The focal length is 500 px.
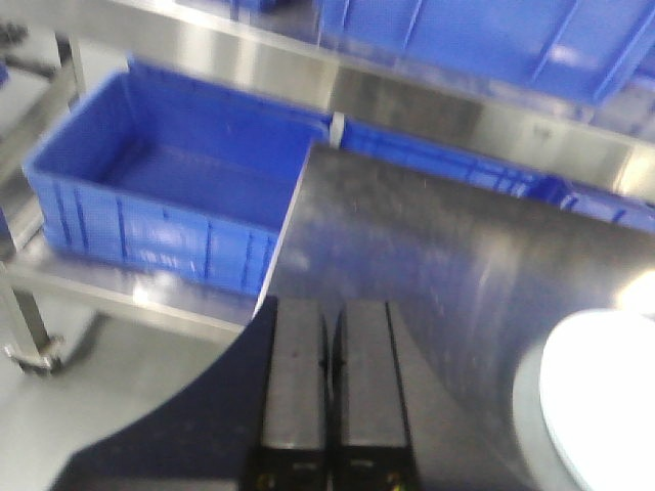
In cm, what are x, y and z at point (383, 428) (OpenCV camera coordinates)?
(1.0, 3.2, 7.8)

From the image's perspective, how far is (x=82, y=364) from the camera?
1.152 m

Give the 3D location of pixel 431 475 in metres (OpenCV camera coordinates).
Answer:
(0.015, 0.033, 0.067)

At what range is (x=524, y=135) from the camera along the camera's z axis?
479 millimetres

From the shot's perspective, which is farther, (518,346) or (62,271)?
(62,271)

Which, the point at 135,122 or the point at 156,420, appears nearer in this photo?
the point at 156,420

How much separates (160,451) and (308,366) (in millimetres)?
34

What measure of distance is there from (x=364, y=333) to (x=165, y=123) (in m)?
1.018

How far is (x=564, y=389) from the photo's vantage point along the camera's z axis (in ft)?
1.237

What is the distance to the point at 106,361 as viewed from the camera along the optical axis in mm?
1168

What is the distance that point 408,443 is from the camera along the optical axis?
7.5 centimetres

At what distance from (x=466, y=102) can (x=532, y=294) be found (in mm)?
182

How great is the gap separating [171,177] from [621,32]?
31.88 inches

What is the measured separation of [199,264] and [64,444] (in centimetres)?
52.1

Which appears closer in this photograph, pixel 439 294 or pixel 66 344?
pixel 439 294

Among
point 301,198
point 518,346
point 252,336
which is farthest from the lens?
point 301,198

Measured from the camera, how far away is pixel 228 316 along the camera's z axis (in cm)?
83.0

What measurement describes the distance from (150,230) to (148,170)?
0.278 meters

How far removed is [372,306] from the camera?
11.4cm

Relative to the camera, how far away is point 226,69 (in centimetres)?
48.4

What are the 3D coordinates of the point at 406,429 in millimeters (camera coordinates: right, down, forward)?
(14, 31, 77)

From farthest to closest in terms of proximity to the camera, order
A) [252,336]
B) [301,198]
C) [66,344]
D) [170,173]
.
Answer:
[66,344] → [170,173] → [301,198] → [252,336]

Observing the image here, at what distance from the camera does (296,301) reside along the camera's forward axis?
11.6 cm
